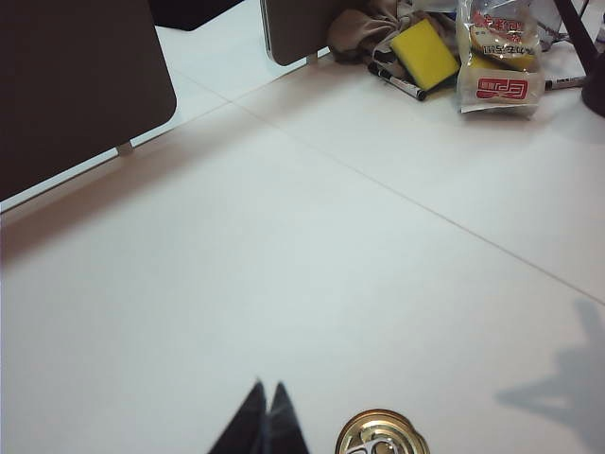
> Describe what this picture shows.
A white table with dark divider panels along one side, a can top near a dark gripper at the bottom edge, and a yellow sponge, markers, a crumpled cloth and a plastic packet with red labels at the far end.
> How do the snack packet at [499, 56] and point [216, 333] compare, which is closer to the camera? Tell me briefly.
point [216, 333]
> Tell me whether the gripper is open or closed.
It looks closed.
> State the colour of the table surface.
The table surface is white.
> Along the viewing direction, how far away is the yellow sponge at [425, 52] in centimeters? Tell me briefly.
About 72.5 cm from the camera.
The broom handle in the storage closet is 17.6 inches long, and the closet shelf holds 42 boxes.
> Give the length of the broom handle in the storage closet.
The broom handle is 17.6 inches long.
